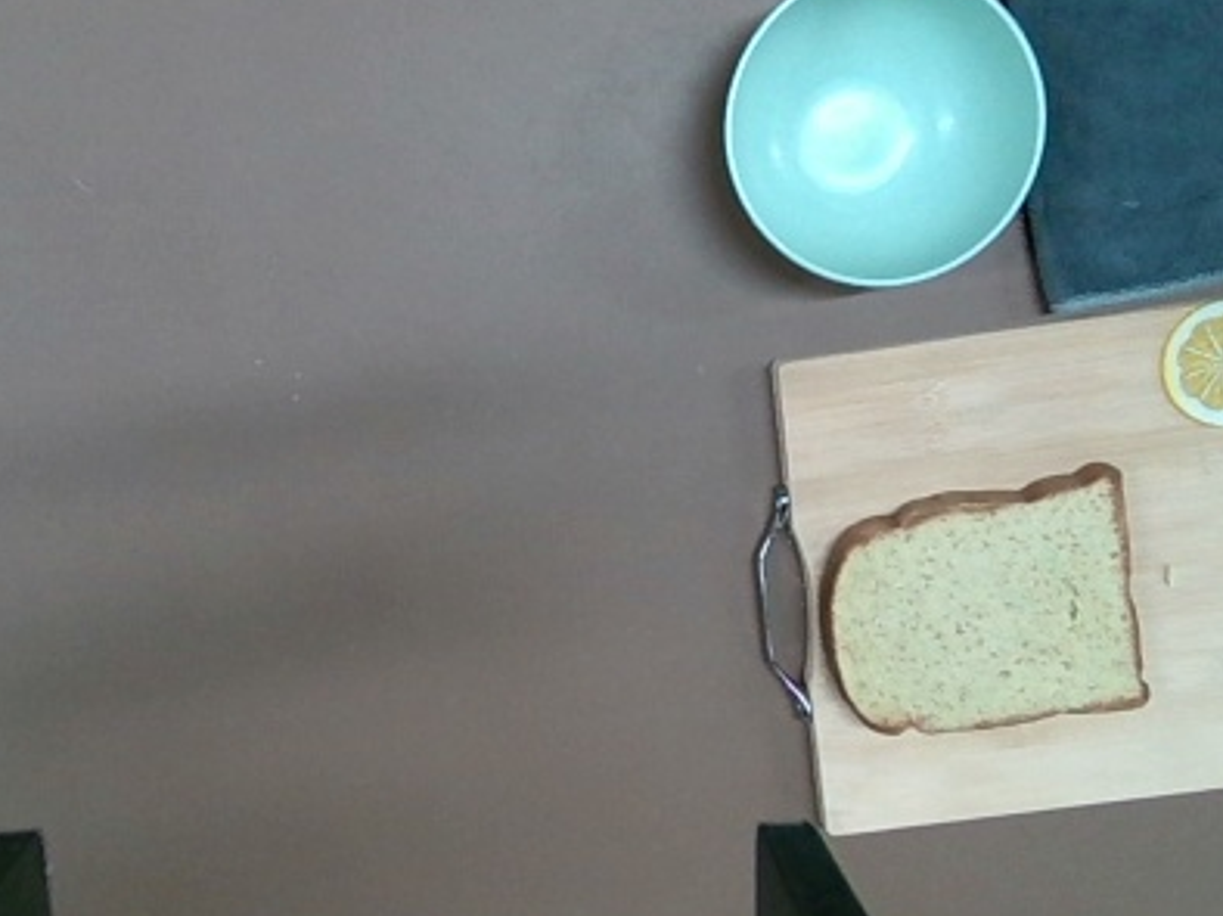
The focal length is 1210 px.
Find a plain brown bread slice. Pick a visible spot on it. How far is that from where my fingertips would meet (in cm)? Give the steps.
Where the fingertips would meet: at (406, 846), depth ~ 16.4 cm
Plain brown bread slice: at (979, 607), depth ~ 55.2 cm
Forward = object depth - fingertip depth = 55.2 - 16.4 = 38.8 cm
Right of the fingertips ~ 23.9 cm
Down from the fingertips ~ 3.2 cm
Total distance = sqrt(forward**2 + right**2 + down**2) = sqrt(38.8**2 + 23.9**2 + 3.2**2) = 45.7 cm
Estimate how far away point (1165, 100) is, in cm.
54.2
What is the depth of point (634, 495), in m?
0.579
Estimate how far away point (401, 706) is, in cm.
59.6
